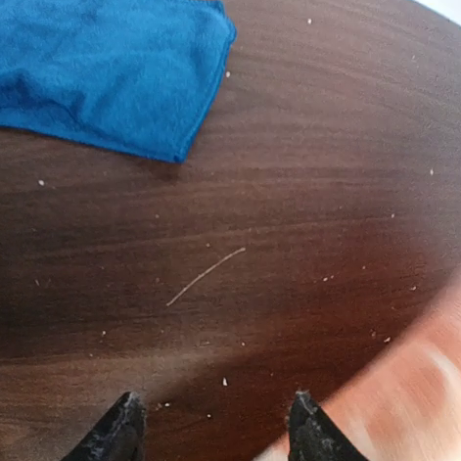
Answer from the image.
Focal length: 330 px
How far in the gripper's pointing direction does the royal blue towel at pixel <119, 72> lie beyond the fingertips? ~13.5 cm
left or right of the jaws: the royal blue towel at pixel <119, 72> Left
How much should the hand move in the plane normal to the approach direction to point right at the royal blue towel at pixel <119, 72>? 5.7 cm to the left, 10.5 cm up
